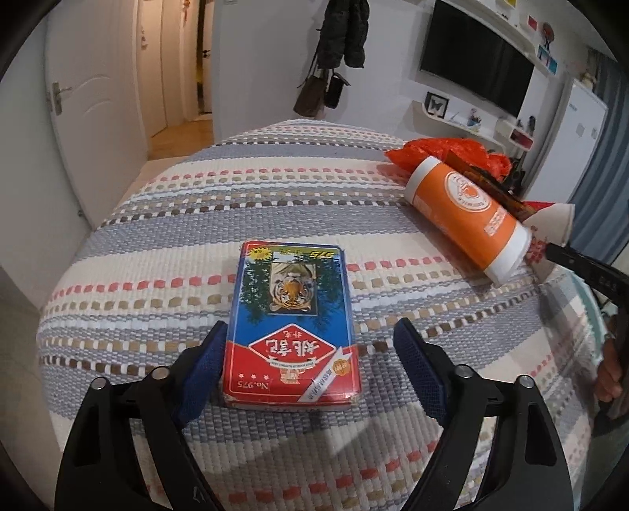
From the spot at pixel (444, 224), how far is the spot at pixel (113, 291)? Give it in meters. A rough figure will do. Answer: Estimated: 0.26 metres.
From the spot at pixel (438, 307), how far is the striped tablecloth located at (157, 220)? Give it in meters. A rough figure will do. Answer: Estimated: 0.23 metres.
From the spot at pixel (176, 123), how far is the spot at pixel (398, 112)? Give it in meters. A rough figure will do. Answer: Estimated: 2.66 metres.
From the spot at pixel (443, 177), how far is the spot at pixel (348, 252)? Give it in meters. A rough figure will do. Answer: Estimated: 0.11 metres.
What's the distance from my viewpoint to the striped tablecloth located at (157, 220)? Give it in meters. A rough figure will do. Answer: About 0.17 metres.
